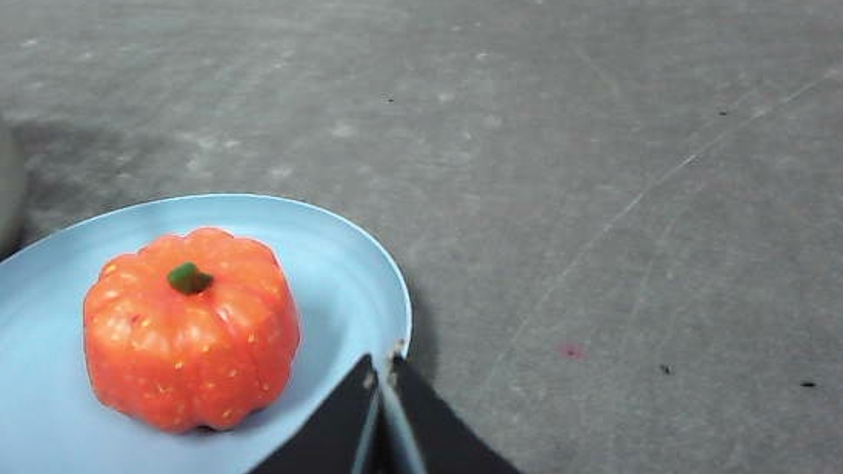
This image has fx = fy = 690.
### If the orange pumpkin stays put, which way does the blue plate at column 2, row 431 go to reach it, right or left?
right

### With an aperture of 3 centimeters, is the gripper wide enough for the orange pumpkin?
No

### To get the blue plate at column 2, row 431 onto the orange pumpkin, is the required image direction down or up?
up

